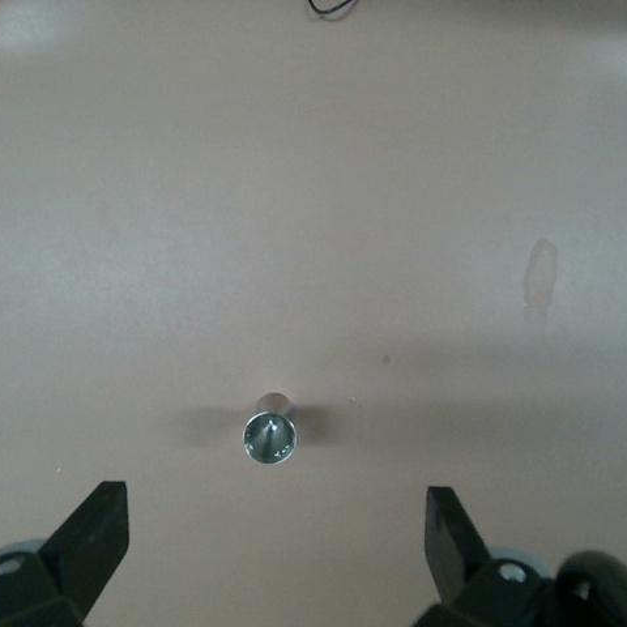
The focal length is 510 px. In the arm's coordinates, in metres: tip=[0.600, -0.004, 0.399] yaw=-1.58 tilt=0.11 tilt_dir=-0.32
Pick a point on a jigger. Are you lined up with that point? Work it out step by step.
Jigger: at (272, 434)
Going straight down, the gripper lands at: (288, 378)
Offset right in the image: about -0.016 m
Offset up in the image: about -0.040 m
Image right, in the arm's axes = (cos(yaw), sin(yaw)) = (cos(-1.58), sin(-1.58)) = (-0.009, -1.000)
Image up, in the arm's axes = (-sin(yaw), cos(yaw)) = (1.000, -0.009)
Move = offset right * image right + offset up * image up = -0.016 * (-0.009, -1.000) + (-0.040) * (1.000, -0.009) = (-0.040, 0.016) m
New position = tip + move = (0.600, -0.004) + (-0.040, 0.016) = (0.560, 0.012) m
Distance to move = sqrt((-0.040)^2 + 0.016^2) = 0.043 m
Lined up (within 0.02 m)? 0.043 >= 0.02, so no
